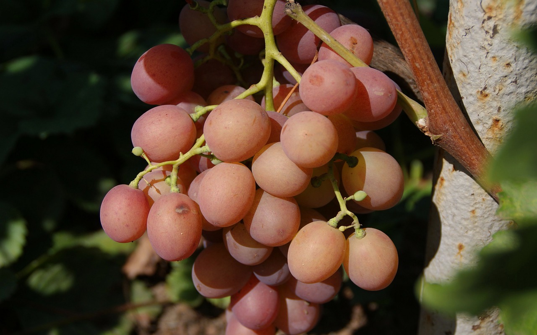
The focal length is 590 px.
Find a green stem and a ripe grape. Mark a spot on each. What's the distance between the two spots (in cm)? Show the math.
Green stem: pixel (174, 162), depth ≈ 21.4 cm
Ripe grape: pixel (174, 226), depth ≈ 20.3 cm
Gap across the image ≈ 2.2 cm
Depth gap = 21.4 - 20.3 = 1.1 cm
Total distance = √(gap across the image² + depth gap²) = √(2.2² + 1.1²) = 2.5 cm
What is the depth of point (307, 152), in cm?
19.0
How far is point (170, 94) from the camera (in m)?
0.23
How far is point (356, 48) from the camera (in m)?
0.21
